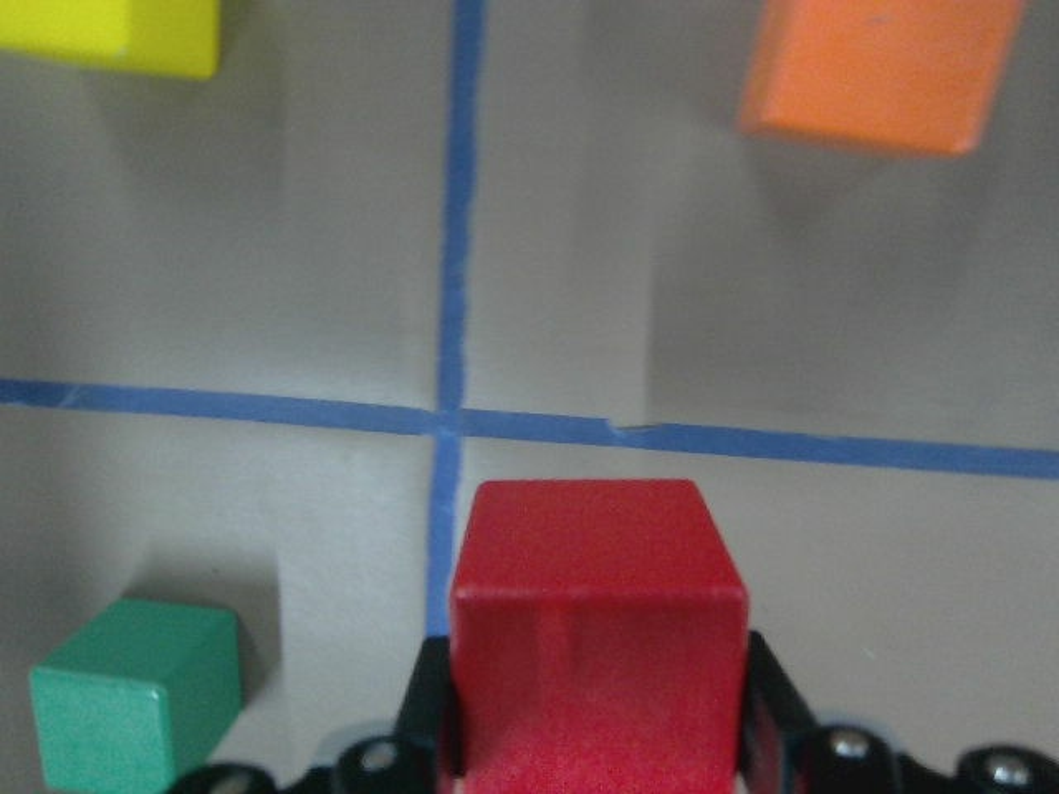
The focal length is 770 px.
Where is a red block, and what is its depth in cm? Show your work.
Position in the image: (601, 594)
Opposite edges: (452, 636), (747, 636)
Apparent size = 747 - 452 = 295 px
Physical size: about 5.0 cm
Distance from the camera = focal length * physical size / apparent size = 770 * 5.0 / 295 = 13.1 cm
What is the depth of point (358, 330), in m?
0.257
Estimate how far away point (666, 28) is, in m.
0.222
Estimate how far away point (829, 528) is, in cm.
25.9
